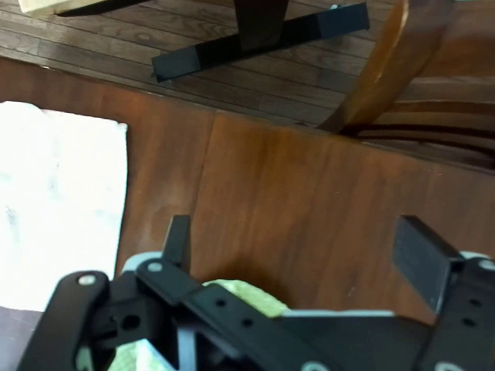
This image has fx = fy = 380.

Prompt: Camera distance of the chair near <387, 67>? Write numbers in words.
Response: Thirty-one centimetres.

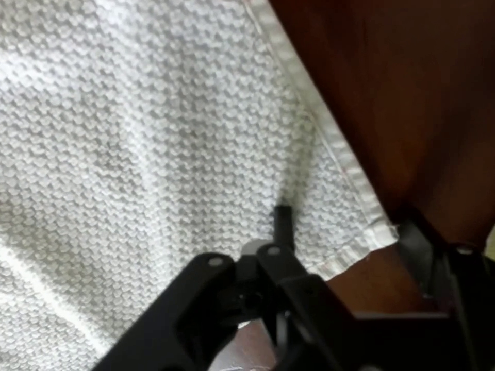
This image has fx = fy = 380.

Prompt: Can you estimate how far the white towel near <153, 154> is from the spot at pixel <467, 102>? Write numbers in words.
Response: Twelve centimetres.

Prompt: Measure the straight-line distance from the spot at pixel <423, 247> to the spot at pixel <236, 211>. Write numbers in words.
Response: Eight centimetres.

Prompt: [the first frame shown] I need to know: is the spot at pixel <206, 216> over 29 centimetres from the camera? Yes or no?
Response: Yes.

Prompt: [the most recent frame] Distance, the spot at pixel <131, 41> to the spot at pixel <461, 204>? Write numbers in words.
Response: Fifteen centimetres.

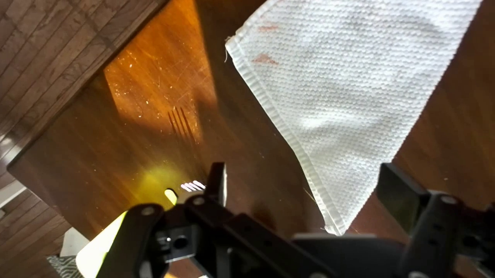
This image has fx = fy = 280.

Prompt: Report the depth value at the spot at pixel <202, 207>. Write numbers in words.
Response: Eleven centimetres.

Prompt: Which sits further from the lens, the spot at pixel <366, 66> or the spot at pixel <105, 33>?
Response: The spot at pixel <105, 33>.

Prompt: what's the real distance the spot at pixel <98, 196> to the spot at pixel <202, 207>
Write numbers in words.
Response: Thirty-seven centimetres.

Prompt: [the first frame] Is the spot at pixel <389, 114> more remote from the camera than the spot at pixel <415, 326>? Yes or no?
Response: Yes.

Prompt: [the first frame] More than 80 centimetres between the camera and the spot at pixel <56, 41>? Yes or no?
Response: Yes.

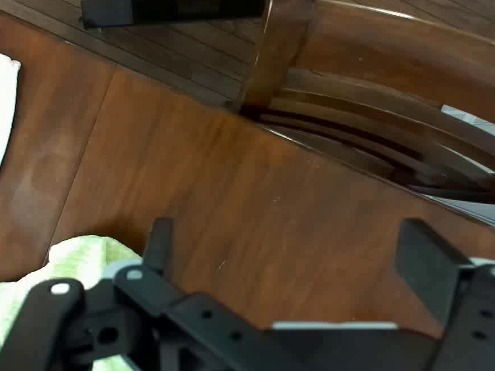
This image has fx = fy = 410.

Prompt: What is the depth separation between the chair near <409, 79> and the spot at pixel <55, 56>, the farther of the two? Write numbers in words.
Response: Nine centimetres.

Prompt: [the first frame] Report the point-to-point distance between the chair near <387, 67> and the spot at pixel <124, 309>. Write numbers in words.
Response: Twenty-eight centimetres.

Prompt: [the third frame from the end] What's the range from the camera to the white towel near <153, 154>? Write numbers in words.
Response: Fifteen centimetres.

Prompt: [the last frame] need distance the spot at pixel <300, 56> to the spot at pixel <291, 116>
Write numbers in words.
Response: Nineteen centimetres.

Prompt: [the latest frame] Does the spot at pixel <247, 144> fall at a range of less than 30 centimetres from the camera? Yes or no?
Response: No.

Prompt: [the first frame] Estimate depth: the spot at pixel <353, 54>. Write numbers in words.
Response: One hundred twenty-one centimetres.

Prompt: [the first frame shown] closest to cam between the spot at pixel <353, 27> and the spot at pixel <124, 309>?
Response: The spot at pixel <124, 309>.

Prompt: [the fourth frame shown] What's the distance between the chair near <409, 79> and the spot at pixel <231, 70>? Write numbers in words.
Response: Ninety-five centimetres.

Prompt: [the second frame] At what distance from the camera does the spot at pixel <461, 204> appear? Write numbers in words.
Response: Sixteen centimetres.

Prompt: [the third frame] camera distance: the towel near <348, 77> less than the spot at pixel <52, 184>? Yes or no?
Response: Yes.

